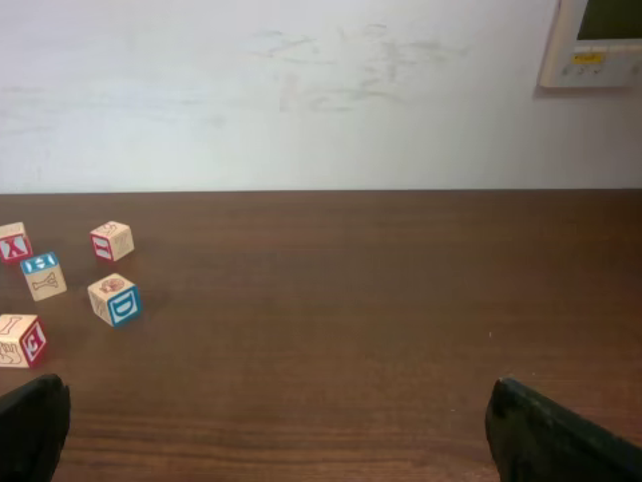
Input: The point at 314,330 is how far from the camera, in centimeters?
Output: Approximately 37.4 cm.
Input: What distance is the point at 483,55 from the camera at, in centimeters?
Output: Its depth is about 57.2 cm.
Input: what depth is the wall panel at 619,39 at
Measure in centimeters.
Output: About 56.8 cm from the camera.
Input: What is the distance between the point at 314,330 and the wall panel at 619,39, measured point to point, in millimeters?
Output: Just about 528 mm.
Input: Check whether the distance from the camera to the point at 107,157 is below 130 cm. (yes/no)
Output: yes
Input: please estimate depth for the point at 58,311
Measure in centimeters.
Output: Around 37.6 cm.
